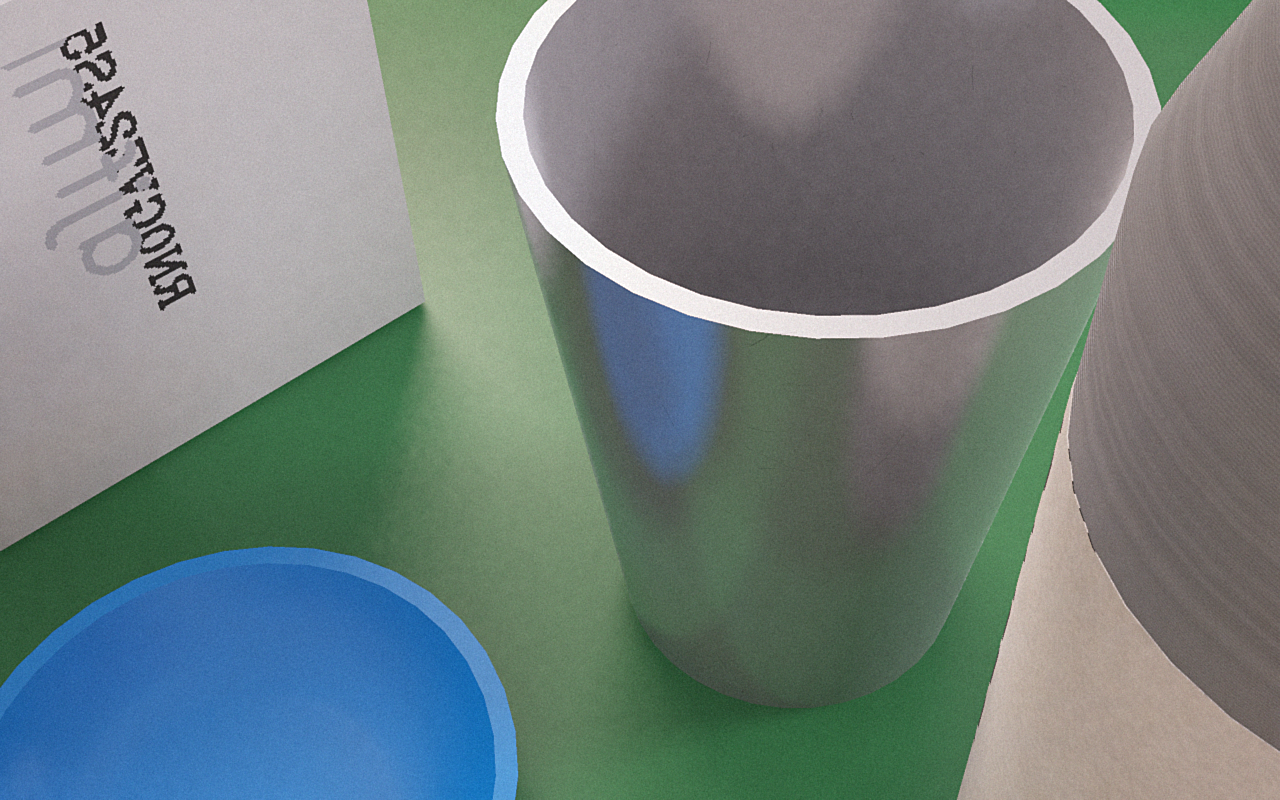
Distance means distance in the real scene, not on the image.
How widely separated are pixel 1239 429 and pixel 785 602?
0.386ft

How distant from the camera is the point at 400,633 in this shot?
9.27 inches

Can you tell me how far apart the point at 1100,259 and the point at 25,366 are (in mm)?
160

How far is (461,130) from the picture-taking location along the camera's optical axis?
0.324 metres

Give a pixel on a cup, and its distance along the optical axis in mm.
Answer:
(814,198), 233 mm

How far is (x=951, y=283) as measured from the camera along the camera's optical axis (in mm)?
230

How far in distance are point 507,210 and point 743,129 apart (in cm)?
9.4

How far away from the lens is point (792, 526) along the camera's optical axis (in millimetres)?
191

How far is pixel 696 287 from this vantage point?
240mm

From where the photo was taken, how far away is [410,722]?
0.232 m

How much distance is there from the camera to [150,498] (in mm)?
266

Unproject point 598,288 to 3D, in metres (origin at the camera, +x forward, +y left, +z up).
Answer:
(0.167, 0.004, 0.012)

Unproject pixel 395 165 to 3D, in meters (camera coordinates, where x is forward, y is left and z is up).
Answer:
(0.266, 0.041, 0.039)

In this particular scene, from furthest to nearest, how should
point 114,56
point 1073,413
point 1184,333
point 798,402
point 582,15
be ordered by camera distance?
1. point 114,56
2. point 582,15
3. point 798,402
4. point 1073,413
5. point 1184,333

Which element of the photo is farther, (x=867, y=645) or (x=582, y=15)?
(x=867, y=645)

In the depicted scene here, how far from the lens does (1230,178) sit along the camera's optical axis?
9.5 cm

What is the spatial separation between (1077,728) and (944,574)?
8.7 centimetres

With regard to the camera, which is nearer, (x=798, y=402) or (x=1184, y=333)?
(x=1184, y=333)
